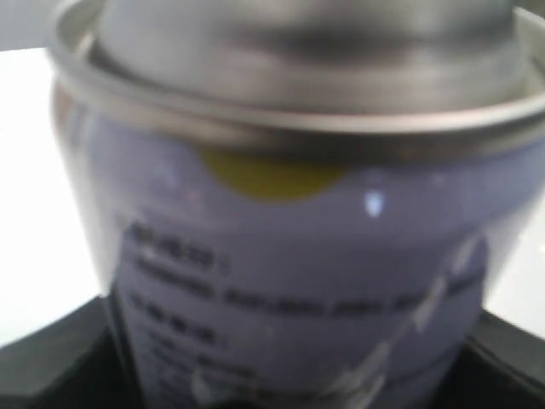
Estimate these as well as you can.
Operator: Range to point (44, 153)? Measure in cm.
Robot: 27.7 centimeters
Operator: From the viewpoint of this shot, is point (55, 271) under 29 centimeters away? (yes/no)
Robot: Yes
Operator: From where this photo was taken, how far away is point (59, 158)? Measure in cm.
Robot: 27.5 centimeters
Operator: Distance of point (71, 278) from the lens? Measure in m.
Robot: 0.203 meters
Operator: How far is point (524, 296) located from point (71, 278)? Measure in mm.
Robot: 239 millimeters
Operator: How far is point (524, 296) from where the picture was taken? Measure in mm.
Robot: 235 millimeters
